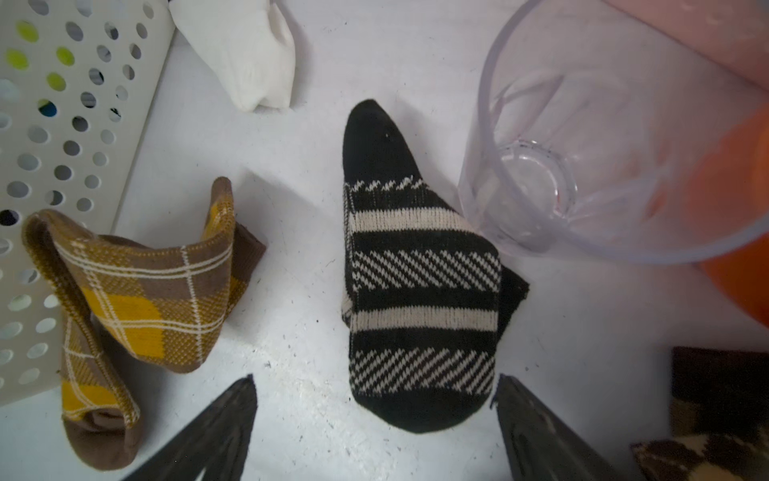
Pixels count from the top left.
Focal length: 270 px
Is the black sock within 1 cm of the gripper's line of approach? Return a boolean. False
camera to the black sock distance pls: Looks like 13.8 cm.
